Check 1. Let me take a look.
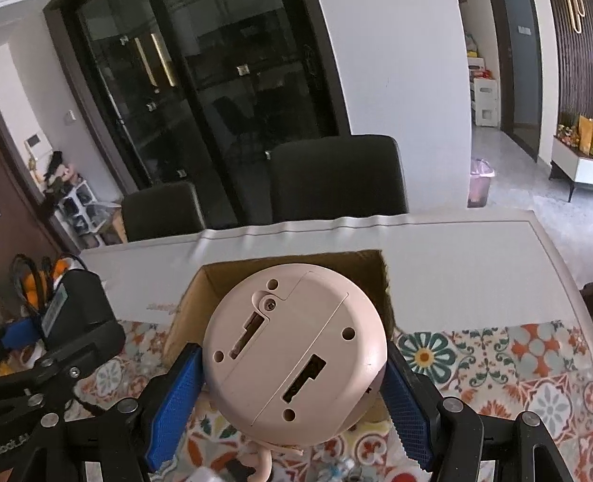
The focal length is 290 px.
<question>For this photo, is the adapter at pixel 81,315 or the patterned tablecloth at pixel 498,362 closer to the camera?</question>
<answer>The adapter is closest.</answer>
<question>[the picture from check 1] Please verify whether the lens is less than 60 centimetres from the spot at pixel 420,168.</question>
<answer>Nope</answer>
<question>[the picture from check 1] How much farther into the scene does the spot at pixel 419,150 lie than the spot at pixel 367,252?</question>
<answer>Roughly 99.0 centimetres farther from the camera.</answer>
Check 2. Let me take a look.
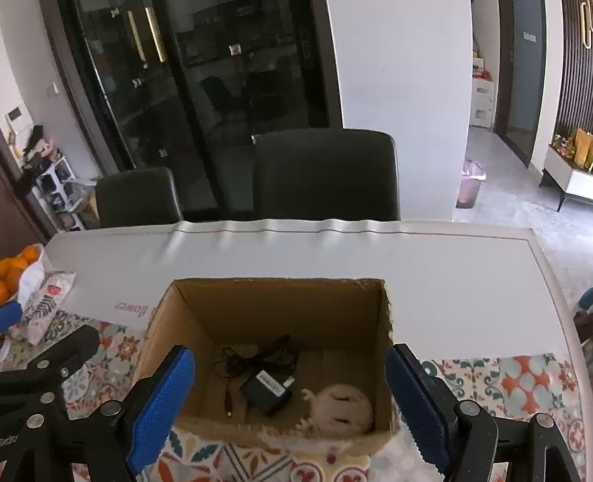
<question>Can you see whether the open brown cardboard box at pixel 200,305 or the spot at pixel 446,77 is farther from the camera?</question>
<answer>It would be the spot at pixel 446,77.</answer>
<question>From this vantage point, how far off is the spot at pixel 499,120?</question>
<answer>Roughly 260.0 centimetres from the viewpoint.</answer>
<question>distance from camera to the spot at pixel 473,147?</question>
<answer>The depth is 242.6 centimetres.</answer>
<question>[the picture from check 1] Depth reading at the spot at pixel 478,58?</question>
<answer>The spot at pixel 478,58 sits about 256.9 centimetres away.</answer>
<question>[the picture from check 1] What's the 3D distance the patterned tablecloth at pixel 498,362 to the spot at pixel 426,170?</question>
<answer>roughly 124.7 centimetres</answer>
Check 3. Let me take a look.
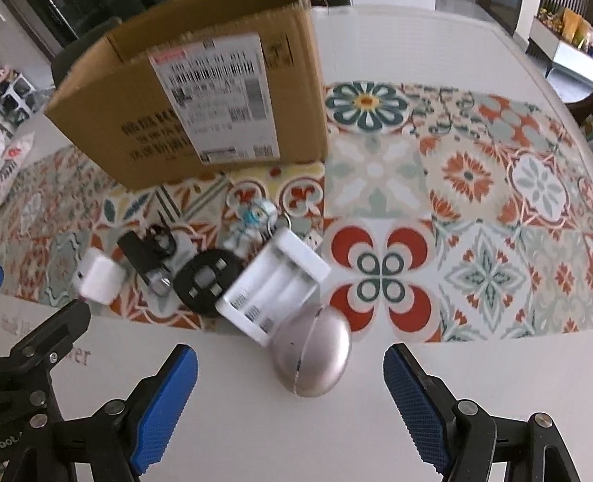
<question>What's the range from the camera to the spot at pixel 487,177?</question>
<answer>Its depth is about 23.5 centimetres.</answer>
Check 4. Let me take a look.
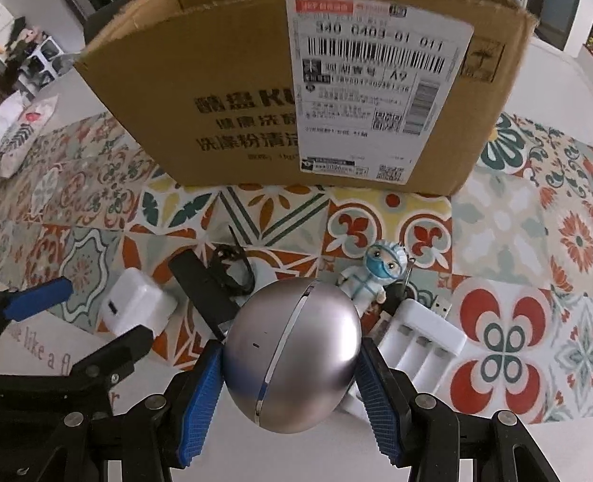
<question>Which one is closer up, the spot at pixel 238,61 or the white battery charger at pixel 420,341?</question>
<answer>It's the spot at pixel 238,61.</answer>
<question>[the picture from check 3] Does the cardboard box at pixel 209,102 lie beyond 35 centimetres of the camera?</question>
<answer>Nope</answer>
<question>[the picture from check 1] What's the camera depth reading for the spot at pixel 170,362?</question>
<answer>I'd say 26.5 centimetres.</answer>
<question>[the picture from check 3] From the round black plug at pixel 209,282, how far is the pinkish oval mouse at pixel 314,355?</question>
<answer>Around 9.3 centimetres, point to point.</answer>
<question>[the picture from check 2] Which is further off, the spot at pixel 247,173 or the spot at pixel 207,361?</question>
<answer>That would be the spot at pixel 247,173.</answer>
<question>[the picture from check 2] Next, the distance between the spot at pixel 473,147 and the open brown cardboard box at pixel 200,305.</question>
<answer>Roughly 299.8 centimetres.</answer>
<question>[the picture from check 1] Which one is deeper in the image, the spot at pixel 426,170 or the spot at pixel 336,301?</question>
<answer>The spot at pixel 426,170 is further.</answer>
